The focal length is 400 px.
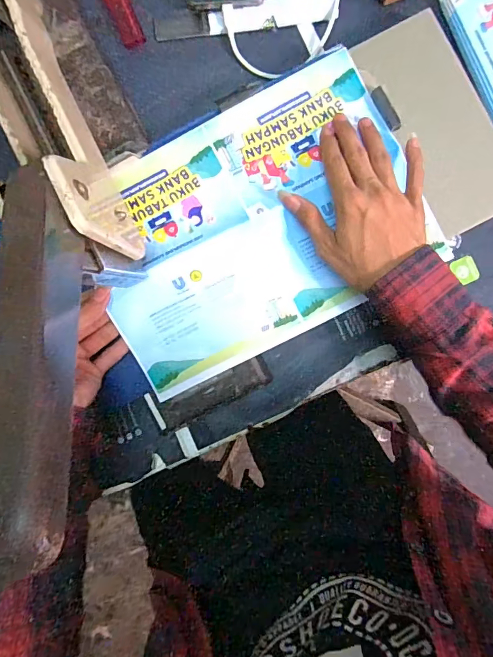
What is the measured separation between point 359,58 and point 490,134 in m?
0.142

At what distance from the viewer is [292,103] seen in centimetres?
35.4

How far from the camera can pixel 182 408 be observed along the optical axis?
40.1 centimetres

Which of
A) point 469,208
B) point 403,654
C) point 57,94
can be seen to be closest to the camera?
point 403,654

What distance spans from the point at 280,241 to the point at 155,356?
0.158 m

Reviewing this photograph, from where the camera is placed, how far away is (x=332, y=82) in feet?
1.138

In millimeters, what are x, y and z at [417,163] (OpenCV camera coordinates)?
(146, -141, 318)

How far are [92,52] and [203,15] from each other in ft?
0.380

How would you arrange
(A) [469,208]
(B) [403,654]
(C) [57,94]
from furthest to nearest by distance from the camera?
(A) [469,208] > (C) [57,94] > (B) [403,654]

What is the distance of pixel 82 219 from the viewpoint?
0.843 feet

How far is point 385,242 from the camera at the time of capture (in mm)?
307

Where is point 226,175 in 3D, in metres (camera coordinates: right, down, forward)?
(-0.018, -0.145, 0.369)

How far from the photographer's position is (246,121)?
362 millimetres

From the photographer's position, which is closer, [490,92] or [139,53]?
[490,92]

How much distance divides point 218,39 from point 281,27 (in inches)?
2.56

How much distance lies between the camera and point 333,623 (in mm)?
331

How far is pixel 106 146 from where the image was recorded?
37.8 cm

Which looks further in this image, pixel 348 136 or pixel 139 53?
pixel 139 53

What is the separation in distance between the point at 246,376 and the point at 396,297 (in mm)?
161

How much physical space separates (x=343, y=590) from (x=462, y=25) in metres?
0.527

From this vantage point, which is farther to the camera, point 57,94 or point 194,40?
point 194,40

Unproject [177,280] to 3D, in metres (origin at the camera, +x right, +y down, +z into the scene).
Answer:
(-0.062, -0.045, 0.370)

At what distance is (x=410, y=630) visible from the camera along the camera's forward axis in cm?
29.8
